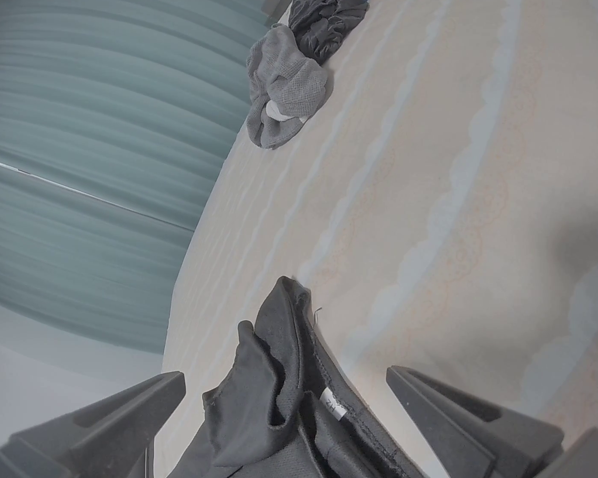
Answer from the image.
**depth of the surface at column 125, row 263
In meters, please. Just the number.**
1.485

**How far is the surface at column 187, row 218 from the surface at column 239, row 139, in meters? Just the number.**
0.891

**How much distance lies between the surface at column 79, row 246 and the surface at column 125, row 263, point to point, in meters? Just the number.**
0.418

